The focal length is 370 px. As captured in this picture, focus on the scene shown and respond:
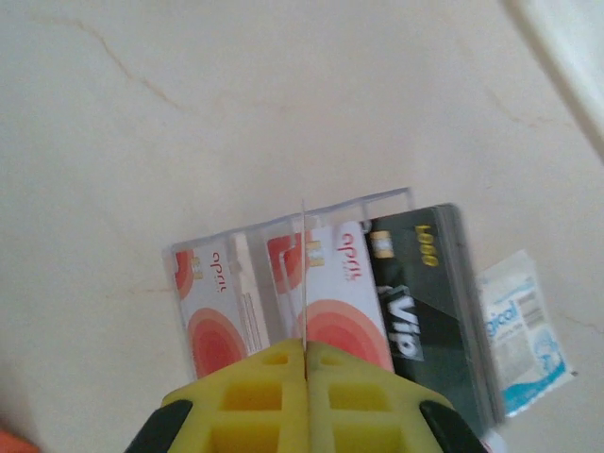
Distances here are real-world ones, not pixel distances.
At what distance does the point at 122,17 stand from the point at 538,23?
1.103ft

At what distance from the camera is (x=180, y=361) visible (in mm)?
210

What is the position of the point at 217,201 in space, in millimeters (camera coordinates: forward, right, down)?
(224, -50, -15)

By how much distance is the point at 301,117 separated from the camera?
247 mm

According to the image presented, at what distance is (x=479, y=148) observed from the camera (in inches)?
11.55

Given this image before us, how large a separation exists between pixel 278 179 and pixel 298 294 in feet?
0.311

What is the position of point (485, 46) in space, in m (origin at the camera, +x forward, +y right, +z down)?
(0.304, 0.154, -0.149)

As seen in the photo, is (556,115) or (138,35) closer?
(138,35)

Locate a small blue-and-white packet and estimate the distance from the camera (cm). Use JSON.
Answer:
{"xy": [524, 331], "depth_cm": 28.6}

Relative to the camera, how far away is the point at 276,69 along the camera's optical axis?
24.4cm

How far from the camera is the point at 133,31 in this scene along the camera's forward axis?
0.712ft

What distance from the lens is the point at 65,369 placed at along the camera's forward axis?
0.192 meters

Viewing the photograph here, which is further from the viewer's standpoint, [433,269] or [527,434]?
[527,434]

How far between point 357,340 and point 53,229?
0.167 m

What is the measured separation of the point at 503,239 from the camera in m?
0.293

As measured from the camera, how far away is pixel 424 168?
0.901 ft

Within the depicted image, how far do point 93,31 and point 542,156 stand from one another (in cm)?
34.6

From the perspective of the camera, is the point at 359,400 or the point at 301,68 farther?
the point at 301,68
